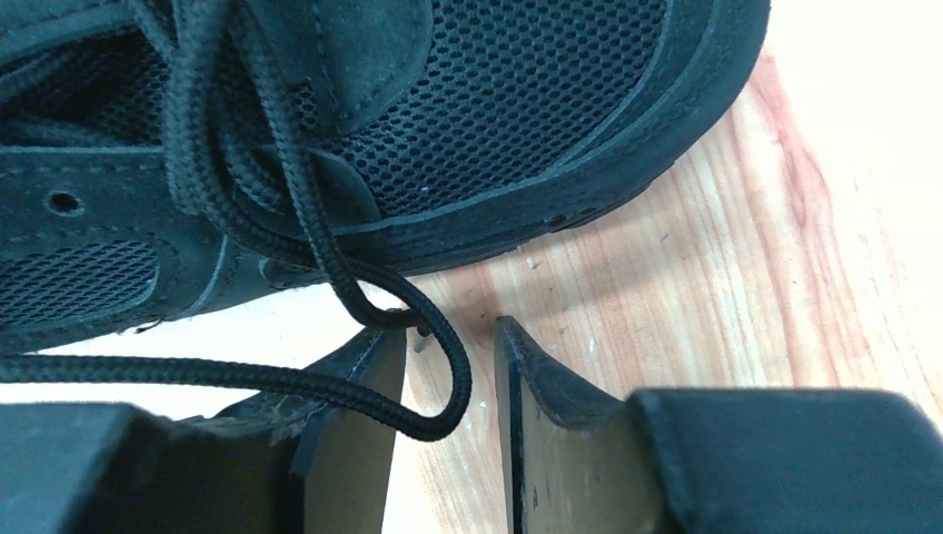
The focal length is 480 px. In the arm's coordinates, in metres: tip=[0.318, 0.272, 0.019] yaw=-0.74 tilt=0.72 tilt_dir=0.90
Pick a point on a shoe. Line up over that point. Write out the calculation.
Shoe: at (260, 147)
Where the gripper would land: (448, 318)
Gap right in the image: about -0.019 m
Gap up in the image: about 0.048 m
Image right, in the arm's axes = (cos(yaw), sin(yaw)) = (cos(-0.74), sin(-0.74)) = (0.738, -0.674)
Image up, in the arm's axes = (-sin(yaw), cos(yaw)) = (0.674, 0.738)
Move = gap right * image right + gap up * image up = -0.019 * (0.738, -0.674) + 0.048 * (0.674, 0.738) = (0.018, 0.048) m
Target = tip + move = (0.318, 0.272) + (0.018, 0.048) = (0.336, 0.320) m
Length of the move = sqrt(0.018^2 + 0.048^2) = 0.051 m
Lined up to begin with (within 0.02 m)? 0.051 >= 0.02, so no
